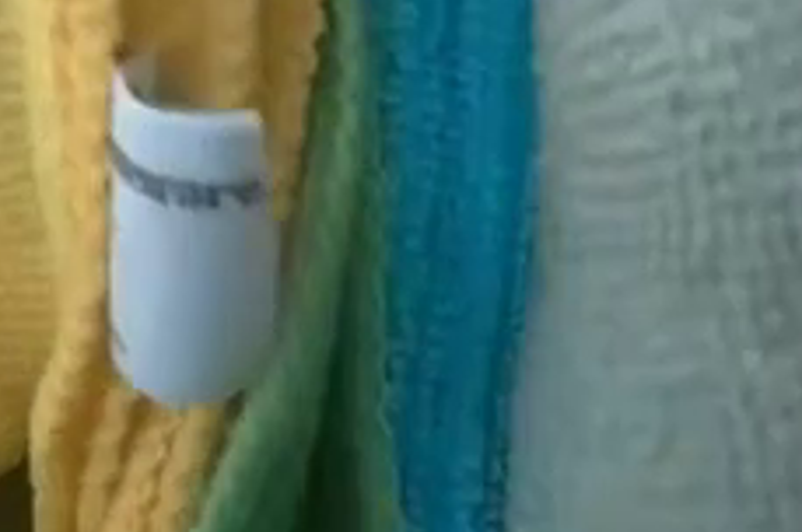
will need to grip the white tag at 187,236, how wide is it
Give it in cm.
Roughly 1.1cm

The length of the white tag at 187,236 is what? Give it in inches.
Roughly 0.7in

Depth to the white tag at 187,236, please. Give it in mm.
Roughly 72mm

